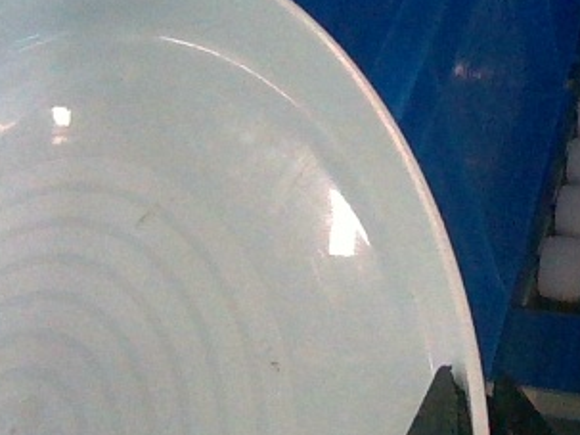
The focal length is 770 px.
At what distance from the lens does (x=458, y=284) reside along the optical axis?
0.287 ft

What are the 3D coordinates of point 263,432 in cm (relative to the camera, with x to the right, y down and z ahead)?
(-0.4, 3.2, 11.6)

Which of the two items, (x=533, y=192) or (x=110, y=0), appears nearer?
(x=110, y=0)

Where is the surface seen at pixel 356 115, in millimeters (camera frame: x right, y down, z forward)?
(9, -13, 100)

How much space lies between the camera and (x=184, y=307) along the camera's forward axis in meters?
0.129

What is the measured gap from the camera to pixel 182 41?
0.134 meters

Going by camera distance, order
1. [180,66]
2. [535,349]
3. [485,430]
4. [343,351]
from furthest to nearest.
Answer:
[535,349] > [180,66] > [343,351] > [485,430]

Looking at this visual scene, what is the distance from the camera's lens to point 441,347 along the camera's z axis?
0.296 feet

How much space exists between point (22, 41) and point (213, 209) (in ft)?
0.183

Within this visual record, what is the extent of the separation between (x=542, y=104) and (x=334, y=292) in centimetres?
30.7

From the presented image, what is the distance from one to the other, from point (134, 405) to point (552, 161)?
329 millimetres

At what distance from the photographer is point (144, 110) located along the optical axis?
14.0cm

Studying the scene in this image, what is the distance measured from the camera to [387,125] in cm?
9.1

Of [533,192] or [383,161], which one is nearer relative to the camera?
[383,161]

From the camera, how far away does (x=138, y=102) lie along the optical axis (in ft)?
0.461

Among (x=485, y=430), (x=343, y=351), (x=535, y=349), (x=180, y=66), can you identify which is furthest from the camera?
(x=535, y=349)

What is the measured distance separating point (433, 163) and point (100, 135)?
0.131 m

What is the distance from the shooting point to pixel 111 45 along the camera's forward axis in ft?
0.473

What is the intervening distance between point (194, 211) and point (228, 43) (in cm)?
2.8

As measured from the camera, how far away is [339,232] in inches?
4.45

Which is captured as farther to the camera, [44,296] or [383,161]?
[44,296]

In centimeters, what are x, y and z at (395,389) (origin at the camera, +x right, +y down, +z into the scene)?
(1.4, 2.3, 10.0)
